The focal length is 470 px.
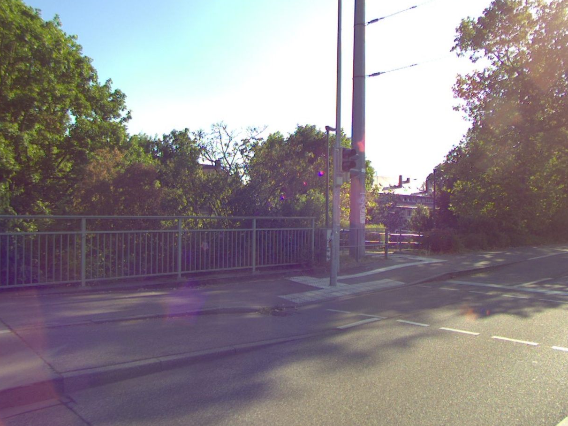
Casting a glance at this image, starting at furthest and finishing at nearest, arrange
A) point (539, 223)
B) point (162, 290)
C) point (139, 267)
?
1. point (539, 223)
2. point (139, 267)
3. point (162, 290)

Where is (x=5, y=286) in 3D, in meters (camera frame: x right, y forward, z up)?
(-4.91, 7.75, -1.26)

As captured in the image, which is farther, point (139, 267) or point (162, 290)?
point (139, 267)

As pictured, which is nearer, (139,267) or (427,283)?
(139,267)

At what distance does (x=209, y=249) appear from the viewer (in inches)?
442

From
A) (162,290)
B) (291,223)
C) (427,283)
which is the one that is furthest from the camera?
(291,223)

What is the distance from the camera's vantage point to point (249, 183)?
491 inches

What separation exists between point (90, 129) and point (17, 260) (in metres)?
8.64

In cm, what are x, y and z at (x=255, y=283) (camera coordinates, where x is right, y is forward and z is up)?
(-64, 1035, -151)

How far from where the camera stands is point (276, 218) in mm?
12517

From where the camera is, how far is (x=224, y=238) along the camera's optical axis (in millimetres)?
12388

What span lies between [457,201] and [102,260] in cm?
2094

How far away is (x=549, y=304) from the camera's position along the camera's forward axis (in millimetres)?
8799

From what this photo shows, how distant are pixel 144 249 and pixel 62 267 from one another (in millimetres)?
2216

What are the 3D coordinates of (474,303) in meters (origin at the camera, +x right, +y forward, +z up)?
(3.43, 8.85, -1.59)

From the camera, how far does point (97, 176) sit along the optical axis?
1042cm

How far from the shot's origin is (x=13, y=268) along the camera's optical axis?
305 inches

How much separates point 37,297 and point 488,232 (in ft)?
62.3

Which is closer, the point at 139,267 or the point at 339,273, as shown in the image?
the point at 139,267

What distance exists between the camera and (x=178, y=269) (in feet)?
32.2

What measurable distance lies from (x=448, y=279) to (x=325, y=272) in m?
3.08

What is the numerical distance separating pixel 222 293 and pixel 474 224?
53.8 ft

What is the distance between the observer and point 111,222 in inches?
396
